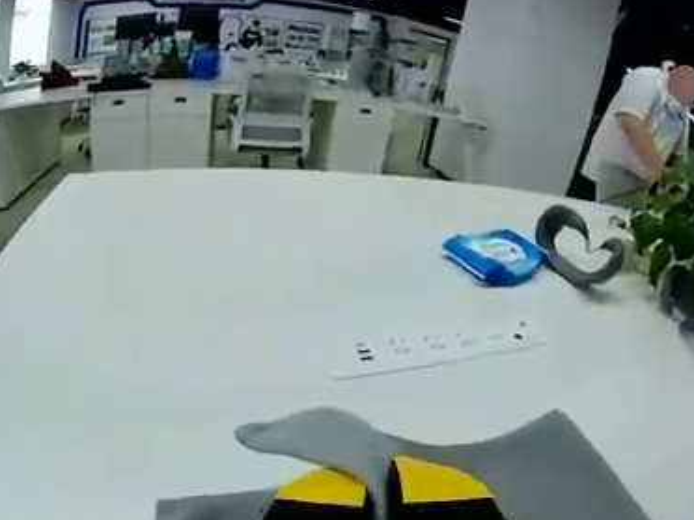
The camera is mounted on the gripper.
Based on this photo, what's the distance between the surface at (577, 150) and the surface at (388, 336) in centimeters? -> 353.5 cm
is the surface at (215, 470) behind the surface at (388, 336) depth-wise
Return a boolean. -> false
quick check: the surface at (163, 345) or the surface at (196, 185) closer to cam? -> the surface at (163, 345)
